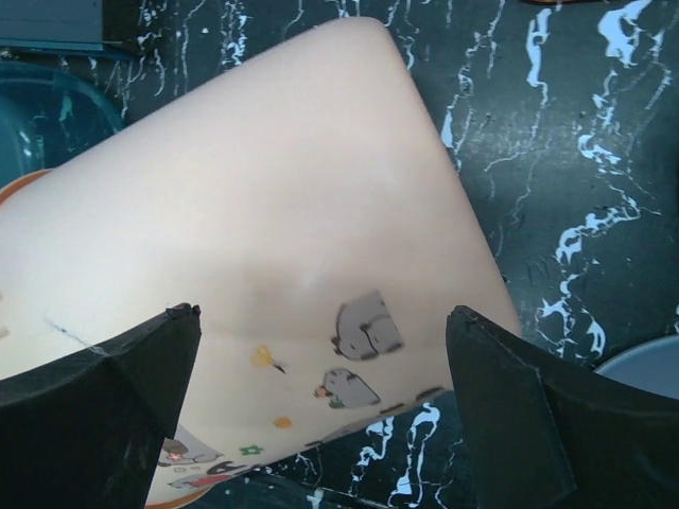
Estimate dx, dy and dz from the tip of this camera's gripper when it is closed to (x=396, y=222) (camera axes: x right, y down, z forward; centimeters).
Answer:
(2.7, -3.1, 1.5)

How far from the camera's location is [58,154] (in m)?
0.465

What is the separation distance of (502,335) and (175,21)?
414 mm

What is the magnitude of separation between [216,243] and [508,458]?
0.411 ft

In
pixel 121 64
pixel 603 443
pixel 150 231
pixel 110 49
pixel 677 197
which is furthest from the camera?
pixel 121 64

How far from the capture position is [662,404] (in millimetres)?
67

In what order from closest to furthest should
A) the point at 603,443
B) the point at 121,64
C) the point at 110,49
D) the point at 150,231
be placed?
1. the point at 603,443
2. the point at 150,231
3. the point at 110,49
4. the point at 121,64

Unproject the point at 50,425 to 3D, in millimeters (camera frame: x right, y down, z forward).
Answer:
(-47, 28, 73)

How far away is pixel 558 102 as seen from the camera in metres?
0.330

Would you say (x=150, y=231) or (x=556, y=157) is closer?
(x=150, y=231)

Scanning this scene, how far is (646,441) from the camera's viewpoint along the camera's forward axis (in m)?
0.052

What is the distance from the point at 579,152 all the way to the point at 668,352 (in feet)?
0.527

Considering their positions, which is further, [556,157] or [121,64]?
[121,64]

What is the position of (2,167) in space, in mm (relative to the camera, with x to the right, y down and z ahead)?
(-358, -93, 488)

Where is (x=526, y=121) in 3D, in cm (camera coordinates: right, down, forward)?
(13.8, -9.8, 33.8)

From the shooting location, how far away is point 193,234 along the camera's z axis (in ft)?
0.585

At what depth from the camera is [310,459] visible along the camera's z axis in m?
0.441

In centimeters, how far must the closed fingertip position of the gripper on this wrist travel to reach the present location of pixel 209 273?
5.4

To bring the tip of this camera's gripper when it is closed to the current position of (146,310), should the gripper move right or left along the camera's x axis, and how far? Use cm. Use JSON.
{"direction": "left", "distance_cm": 7.1}

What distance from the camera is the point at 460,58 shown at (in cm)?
34.4

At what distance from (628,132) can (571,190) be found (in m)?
0.053

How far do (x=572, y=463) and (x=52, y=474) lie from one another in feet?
0.269

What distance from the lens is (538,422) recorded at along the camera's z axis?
8.0cm

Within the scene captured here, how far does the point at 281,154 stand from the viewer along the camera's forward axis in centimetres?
16.9

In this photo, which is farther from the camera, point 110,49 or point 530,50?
point 110,49

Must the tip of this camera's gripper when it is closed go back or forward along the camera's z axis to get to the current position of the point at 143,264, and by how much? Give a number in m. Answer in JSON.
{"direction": "forward", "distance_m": 0.035}

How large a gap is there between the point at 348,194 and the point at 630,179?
0.261 metres
